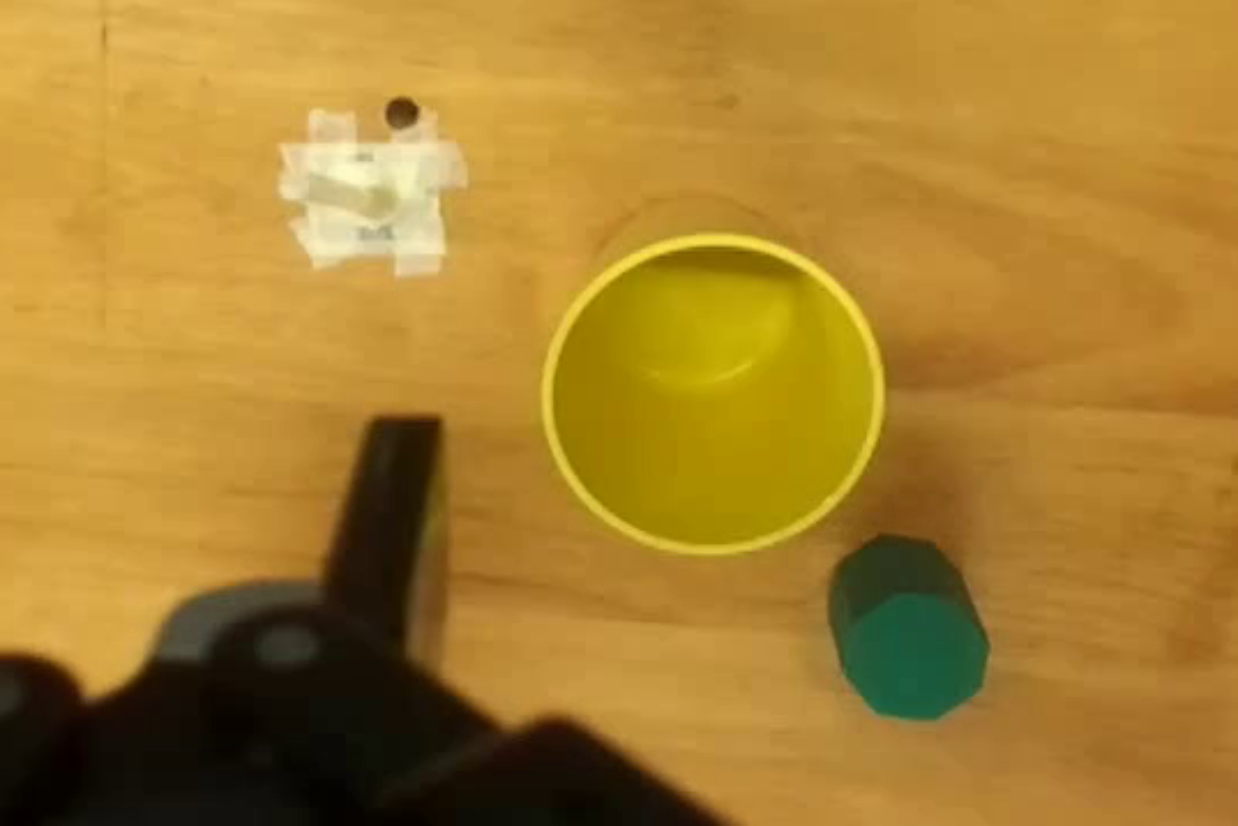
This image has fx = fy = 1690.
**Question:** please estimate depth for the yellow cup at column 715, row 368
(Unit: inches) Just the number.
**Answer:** 18.4

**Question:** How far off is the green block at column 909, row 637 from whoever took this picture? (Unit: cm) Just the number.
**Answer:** 45.0

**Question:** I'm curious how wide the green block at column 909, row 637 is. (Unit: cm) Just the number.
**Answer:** 3.8

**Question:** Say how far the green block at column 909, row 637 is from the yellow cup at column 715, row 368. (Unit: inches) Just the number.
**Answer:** 3.5

